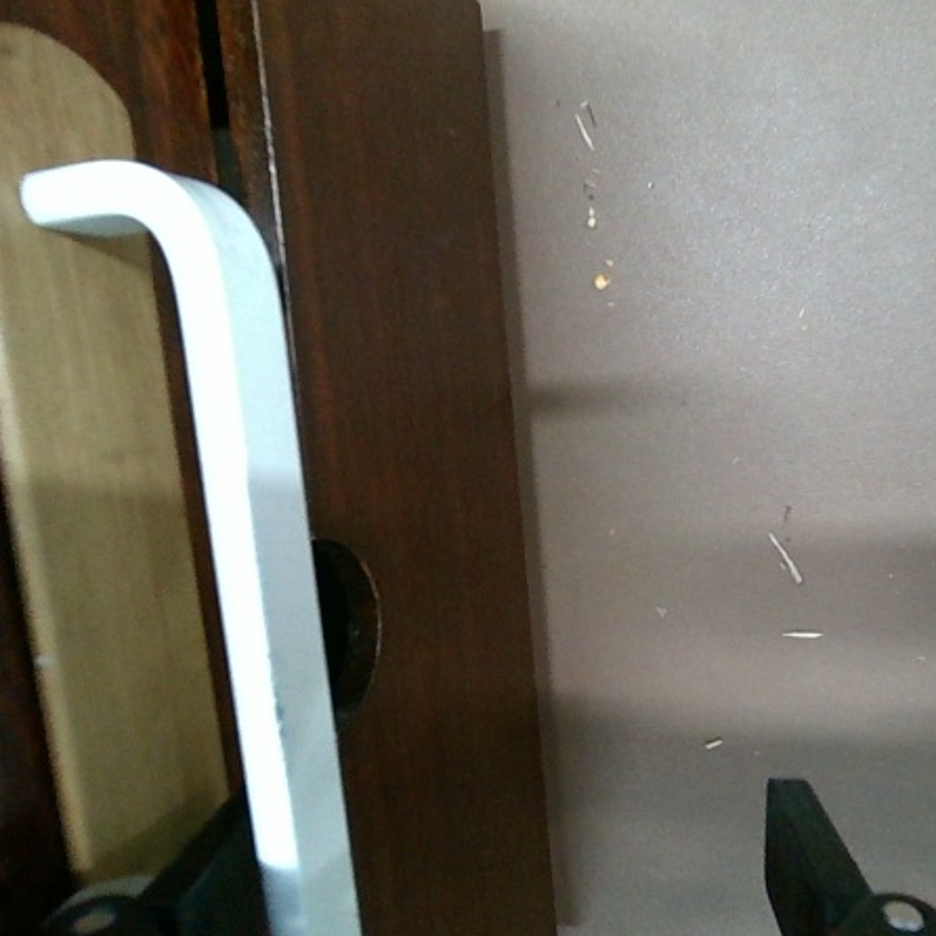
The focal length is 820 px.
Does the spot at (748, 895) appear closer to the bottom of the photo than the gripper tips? yes
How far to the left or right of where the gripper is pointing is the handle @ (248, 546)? left: 3.5cm
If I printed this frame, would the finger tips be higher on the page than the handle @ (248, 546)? no
